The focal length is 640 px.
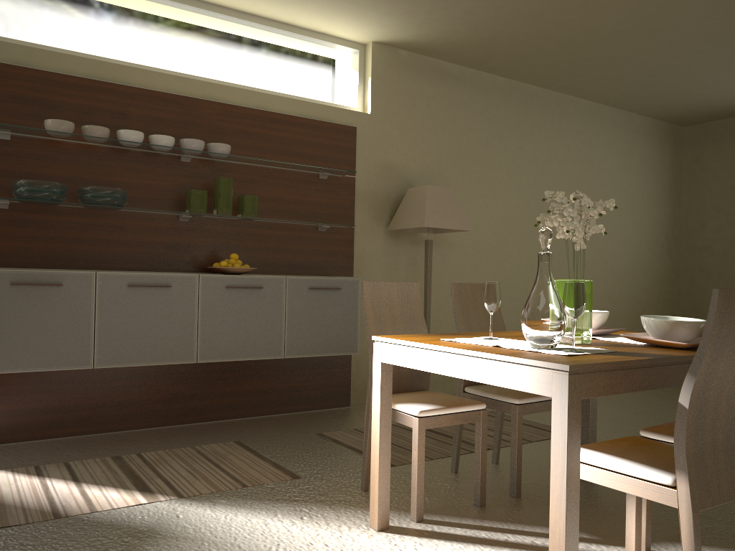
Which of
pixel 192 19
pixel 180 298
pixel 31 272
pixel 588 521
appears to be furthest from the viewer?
pixel 192 19

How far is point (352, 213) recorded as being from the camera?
5.11 meters

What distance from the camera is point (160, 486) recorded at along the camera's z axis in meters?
3.06

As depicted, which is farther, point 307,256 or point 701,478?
point 307,256

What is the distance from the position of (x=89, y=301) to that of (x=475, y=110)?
150 inches

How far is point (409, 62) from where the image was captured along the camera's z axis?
547 centimetres

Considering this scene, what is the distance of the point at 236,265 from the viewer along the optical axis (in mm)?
4243

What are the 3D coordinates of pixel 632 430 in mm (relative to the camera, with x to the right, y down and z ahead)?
(1882, 1098, 4518)

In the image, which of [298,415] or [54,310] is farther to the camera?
[298,415]

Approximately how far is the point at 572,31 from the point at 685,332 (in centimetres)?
339

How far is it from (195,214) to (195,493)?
1887mm

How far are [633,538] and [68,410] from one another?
10.7ft

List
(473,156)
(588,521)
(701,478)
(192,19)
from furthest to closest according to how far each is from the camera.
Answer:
(473,156)
(192,19)
(588,521)
(701,478)

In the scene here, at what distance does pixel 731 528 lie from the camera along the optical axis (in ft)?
8.87

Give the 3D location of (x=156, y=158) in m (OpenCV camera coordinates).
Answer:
(-1.41, -0.78, 4.25)

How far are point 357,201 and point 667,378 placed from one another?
340 cm

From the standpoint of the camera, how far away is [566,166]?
21.7 ft

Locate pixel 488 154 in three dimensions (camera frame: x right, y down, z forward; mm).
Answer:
(1138, -1138, 5990)

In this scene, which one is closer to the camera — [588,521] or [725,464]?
[725,464]

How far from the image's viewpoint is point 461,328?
3.39 metres

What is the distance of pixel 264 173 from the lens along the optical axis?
468 cm

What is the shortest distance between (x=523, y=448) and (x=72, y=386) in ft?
9.30

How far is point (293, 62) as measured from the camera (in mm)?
4984
